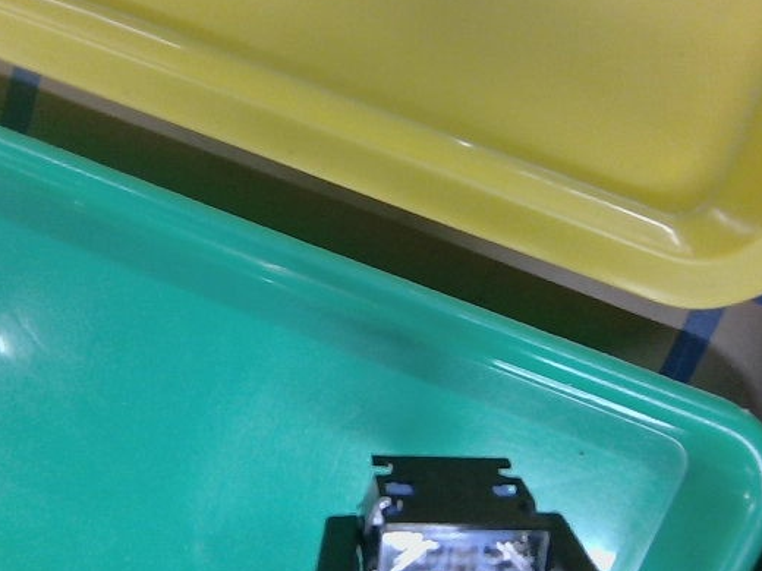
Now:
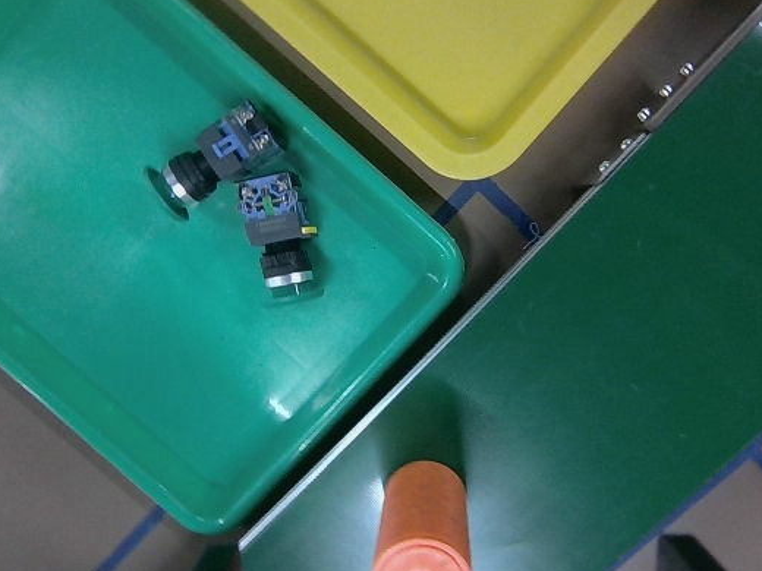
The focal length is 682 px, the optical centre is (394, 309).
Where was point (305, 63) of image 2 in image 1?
[350, 196]
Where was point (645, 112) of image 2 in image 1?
out of view
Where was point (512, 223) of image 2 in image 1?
out of view
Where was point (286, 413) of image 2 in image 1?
out of view
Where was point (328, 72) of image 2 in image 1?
[410, 206]
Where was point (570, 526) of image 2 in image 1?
out of view
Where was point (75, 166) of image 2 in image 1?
[49, 495]
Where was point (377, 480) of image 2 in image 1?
out of view
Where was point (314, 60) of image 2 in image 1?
[375, 196]
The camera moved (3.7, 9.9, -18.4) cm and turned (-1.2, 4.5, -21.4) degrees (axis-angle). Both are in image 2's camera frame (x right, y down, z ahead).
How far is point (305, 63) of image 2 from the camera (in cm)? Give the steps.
Match in image 1: (350, 196)
Lens distortion: small
With the camera's turn undone = (350, 196) rotated by (1.2, -4.5, 21.4) degrees = (344, 163)
Disparity in y = 163 - 63 = 100 px
Pixels from centre = 163 - 309 = -146 px
Depth = (focal length * move down - pixels from centre * move ahead) / disparity = (682 * 9.9 - (-146) * (-18.4)) / 100 = (6751.8 - 2686.4) / 100 = 4065.4 / 100 = 40.7 cm
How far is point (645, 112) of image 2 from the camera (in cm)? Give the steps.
Match in image 1: out of view, so can't triangulate
Depth by eye ~ 33.6 cm
